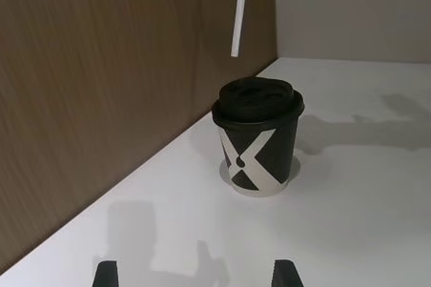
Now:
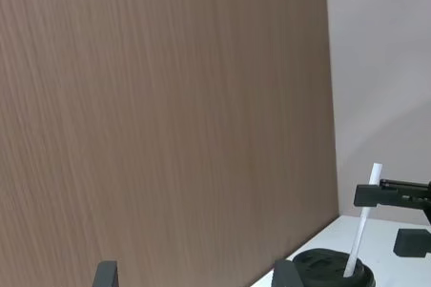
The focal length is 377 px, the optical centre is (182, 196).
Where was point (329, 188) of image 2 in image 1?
[267, 26]
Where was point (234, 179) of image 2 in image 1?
[157, 9]
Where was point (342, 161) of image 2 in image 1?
out of view
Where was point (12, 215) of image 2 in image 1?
out of view
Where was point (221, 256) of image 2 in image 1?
[150, 99]
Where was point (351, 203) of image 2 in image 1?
[290, 43]
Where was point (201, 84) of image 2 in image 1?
out of view
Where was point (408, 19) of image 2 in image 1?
out of view
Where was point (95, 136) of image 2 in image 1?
out of view
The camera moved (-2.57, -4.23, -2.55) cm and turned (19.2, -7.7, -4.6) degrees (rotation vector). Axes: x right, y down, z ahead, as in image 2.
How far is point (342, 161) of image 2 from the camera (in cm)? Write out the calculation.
In image 1: out of view, so can't triangulate
Estimated depth: about 76.8 cm
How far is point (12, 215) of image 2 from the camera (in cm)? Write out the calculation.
In image 1: out of view, so can't triangulate
Estimated depth: about 32.6 cm
